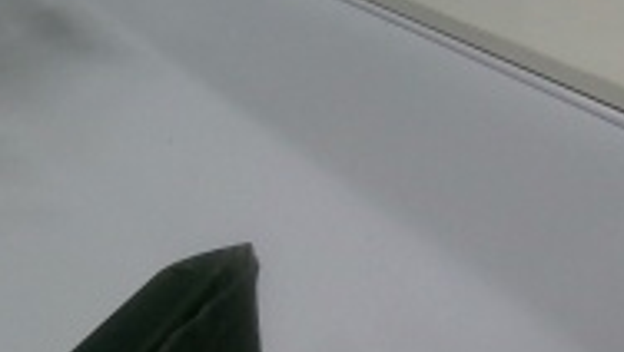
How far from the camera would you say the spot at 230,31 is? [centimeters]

36.8 cm

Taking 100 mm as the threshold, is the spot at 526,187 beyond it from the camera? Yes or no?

Yes

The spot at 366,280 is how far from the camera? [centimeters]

21.1 cm

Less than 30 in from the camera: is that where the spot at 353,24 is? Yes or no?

Yes

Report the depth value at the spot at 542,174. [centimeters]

23.0 cm

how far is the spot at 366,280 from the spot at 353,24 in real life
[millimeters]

170 mm

